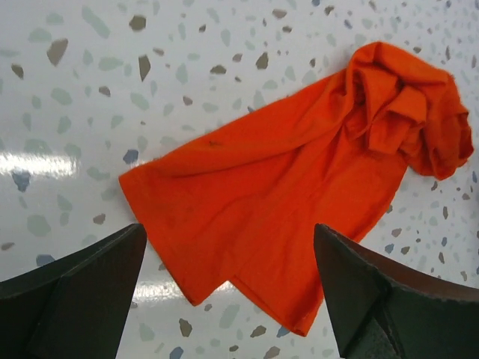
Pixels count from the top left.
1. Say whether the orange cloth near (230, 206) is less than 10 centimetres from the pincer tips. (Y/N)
N
